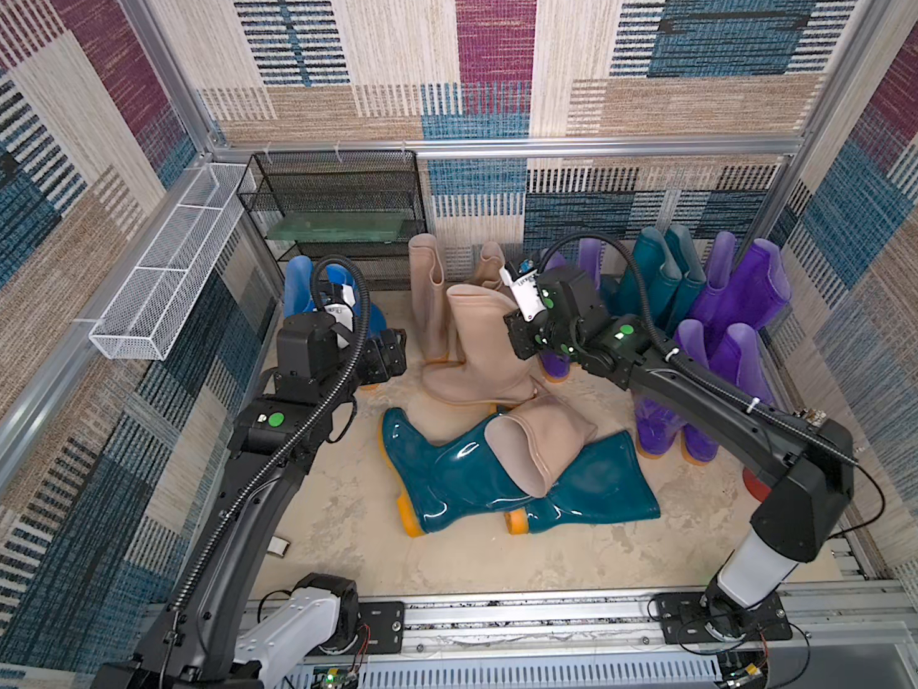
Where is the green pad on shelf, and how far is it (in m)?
(291, 226), 0.997 m
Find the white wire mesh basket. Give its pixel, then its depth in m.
(143, 317), 0.719 m
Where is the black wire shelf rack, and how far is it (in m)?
(368, 211), 1.112 m
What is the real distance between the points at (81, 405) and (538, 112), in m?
0.888
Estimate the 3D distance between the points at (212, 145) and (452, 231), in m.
0.518
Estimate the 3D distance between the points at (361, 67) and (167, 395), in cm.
67.3
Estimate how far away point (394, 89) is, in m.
0.879
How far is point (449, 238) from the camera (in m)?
1.164
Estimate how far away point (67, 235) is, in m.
0.639
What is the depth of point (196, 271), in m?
0.732
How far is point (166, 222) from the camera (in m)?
0.791
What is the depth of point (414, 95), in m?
0.889
